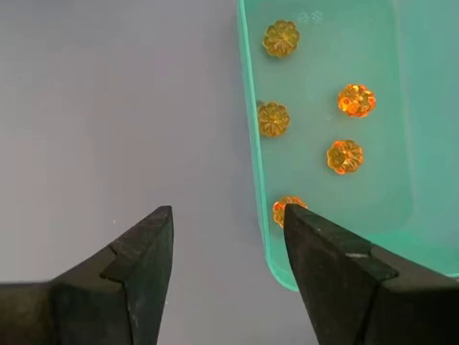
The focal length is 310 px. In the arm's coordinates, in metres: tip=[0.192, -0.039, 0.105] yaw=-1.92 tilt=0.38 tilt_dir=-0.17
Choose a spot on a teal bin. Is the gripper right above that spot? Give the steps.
Teal bin: pixel (417, 48)
Spot straight below the gripper: (225, 200)
Gap right in the picture ≈ 0.127 m
Gap up in the picture ≈ 0.102 m
Picture right, in the arm's axes = (cos(yaw), sin(yaw)) = (cos(-1.92), sin(-1.92)) = (-0.342, -0.940)
Picture up, in the arm's axes = (-sin(yaw), cos(yaw)) = (0.940, -0.342)
Move = gap right × picture right + gap up × picture up = 0.127 × (-0.342, -0.940) + 0.102 × (0.940, -0.342) = (0.052, -0.154) m
Target = tip + move = (0.192, -0.039) + (0.052, -0.154) = (0.244, -0.193) m
Distance to move = √(0.052² + (-0.154)²) = 0.163 m
Lined up (within 0.02 m)? 0.163 ≥ 0.02, so no
